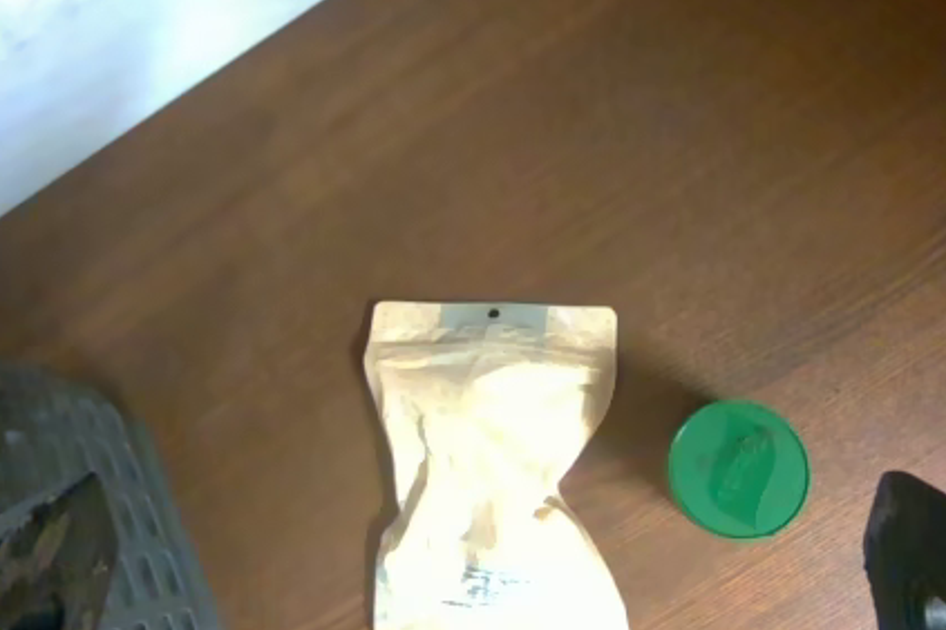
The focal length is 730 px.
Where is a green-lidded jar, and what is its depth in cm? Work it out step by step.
Position in the image: (739, 470)
Edge pixels: (669, 470), (808, 470)
Size in pixels = 808 - 669 = 139 px
True size ≈ 6.4 cm
Depth = focal length · true size / size in pixels = 730 · 6.4 / 139 = 33.6 cm
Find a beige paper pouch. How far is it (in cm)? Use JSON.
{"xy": [490, 371], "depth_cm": 43.1}
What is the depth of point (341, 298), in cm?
49.9
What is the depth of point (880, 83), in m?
0.472
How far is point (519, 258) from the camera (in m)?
0.484
